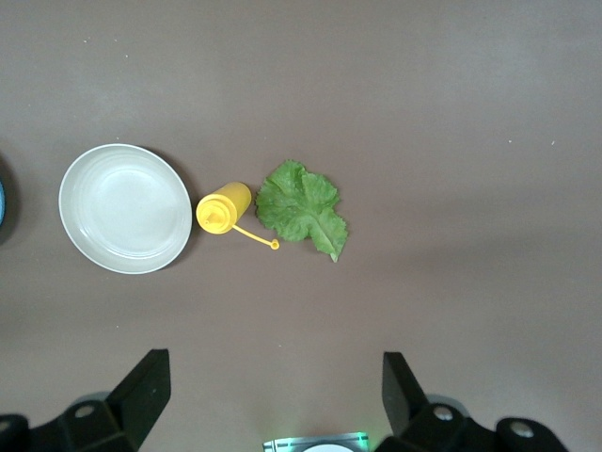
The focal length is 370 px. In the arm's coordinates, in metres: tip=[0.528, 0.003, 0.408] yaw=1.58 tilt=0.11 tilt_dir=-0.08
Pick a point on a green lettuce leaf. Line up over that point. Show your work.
Green lettuce leaf: at (295, 200)
Spot straight below the gripper: (295, 209)
Gap right in the image ≈ 0.000 m
Gap up in the image ≈ 0.014 m
Image right, in the arm's axes = (cos(yaw), sin(yaw)) = (cos(1.58), sin(1.58)) = (-0.009, 1.000)
Image up, in the arm's axes = (-sin(yaw), cos(yaw)) = (-1.000, -0.009)
Move = gap right × image right + gap up × image up = 0.000 × (-0.009, 1.000) + 0.014 × (-1.000, -0.009) = (-0.014, 0.000) m
Target = tip + move = (0.528, 0.003) + (-0.014, 0.000) = (0.514, 0.003) m
Distance to move = √((-0.014)² + 0.000²) = 0.014 m
Lined up already (within 0.02 m)? 0.014 < 0.02, so yes
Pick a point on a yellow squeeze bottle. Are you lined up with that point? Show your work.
Yellow squeeze bottle: at (222, 207)
Spot straight below the gripper: (295, 209)
Gap right in the image ≈ -0.080 m
Gap up in the image ≈ 0.027 m
Image right, in the arm's axes = (cos(yaw), sin(yaw)) = (cos(1.58), sin(1.58)) = (-0.009, 1.000)
Image up, in the arm's axes = (-sin(yaw), cos(yaw)) = (-1.000, -0.009)
Move = gap right × image right + gap up × image up = -0.080 × (-0.009, 1.000) + 0.027 × (-1.000, -0.009) = (-0.026, -0.080) m
Target = tip + move = (0.528, 0.003) + (-0.026, -0.080) = (0.502, -0.077) m
Distance to move = √((-0.026)² + (-0.080)²) = 0.084 m
Lined up (within 0.02 m)? 0.084 ≥ 0.02, so no
